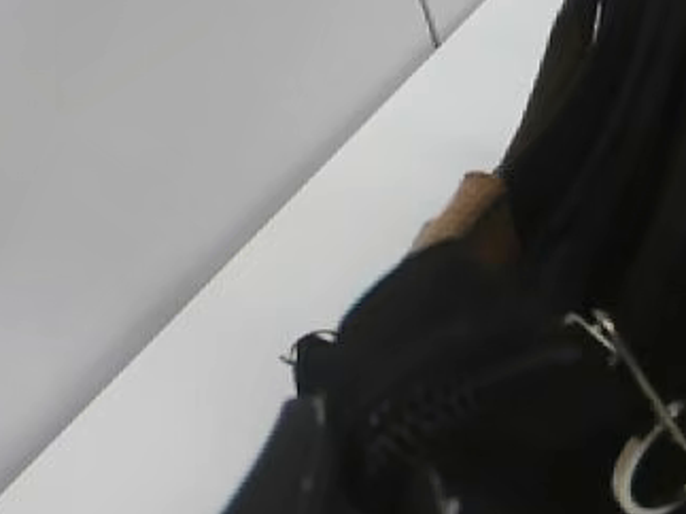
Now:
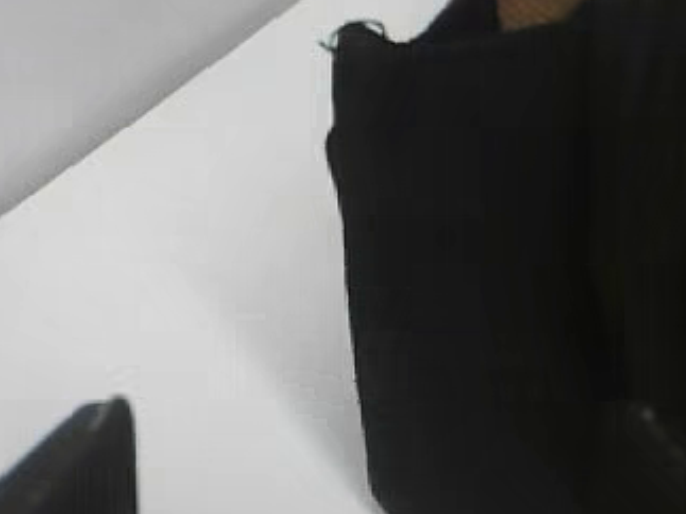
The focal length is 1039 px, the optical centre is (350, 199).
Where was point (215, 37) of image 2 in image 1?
[190, 273]
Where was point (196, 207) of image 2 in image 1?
[194, 455]
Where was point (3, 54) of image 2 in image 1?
out of view
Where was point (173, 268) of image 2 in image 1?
out of view
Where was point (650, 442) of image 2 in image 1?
on the gripper
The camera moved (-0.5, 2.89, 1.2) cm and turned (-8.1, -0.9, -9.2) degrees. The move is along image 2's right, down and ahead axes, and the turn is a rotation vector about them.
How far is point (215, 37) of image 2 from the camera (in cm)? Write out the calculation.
In image 1: (190, 273)
Lens distortion: small
Without the rotation = (190, 273) rotated by (8.1, 0.9, 9.2) degrees = (208, 101)
Parallax in y = 101 - 37 = 64 px
Pixels from centre = 101 - 199 = -98 px
Depth = (focal length * move down - pixels from centre * move ahead) / parallax = (1039 * 2.89 - (-98) * 1.2) / 64 = (3002.71 - (-117.6)) / 64 = 3120.31 / 64 = 48.8 cm
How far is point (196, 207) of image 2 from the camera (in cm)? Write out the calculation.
In image 1: (194, 455)
Lens distortion: small
Without the rotation = (194, 455) rotated by (8.1, 0.9, 9.2) degrees = (188, 278)
Parallax in y = 278 - 207 = 71 px
Pixels from centre = 278 - 199 = 79 px
Depth = (focal length * move down - pixels from centre * move ahead) / parallax = (1039 * 2.89 - 79 * 1.2) / 71 = (3002.71 - 94.8) / 71 = 2907.91 / 71 = 41.0 cm
